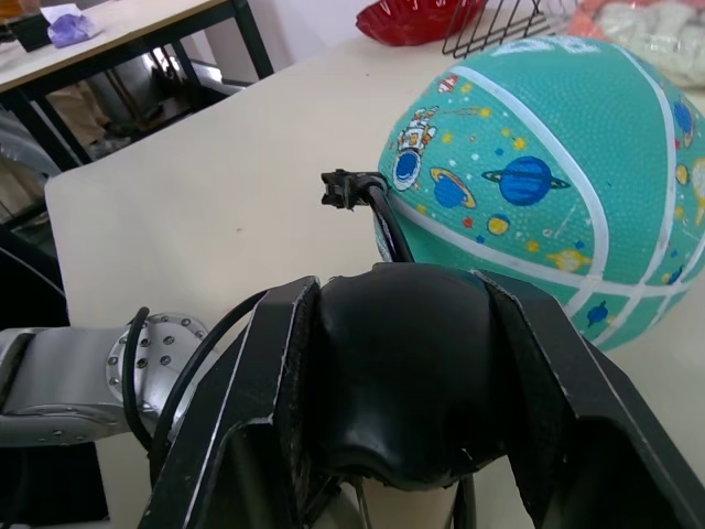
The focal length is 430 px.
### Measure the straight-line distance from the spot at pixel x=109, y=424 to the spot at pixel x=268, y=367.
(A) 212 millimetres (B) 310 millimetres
A

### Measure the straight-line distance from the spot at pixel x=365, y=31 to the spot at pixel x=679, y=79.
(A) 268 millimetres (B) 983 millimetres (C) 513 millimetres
C

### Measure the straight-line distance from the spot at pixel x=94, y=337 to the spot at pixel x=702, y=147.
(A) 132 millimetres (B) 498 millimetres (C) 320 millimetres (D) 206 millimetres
C

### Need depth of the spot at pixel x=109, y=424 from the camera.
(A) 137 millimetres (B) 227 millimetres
B

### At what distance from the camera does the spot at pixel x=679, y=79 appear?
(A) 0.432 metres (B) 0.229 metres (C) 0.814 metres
A

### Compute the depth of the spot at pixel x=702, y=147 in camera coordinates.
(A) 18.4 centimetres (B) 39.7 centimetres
A

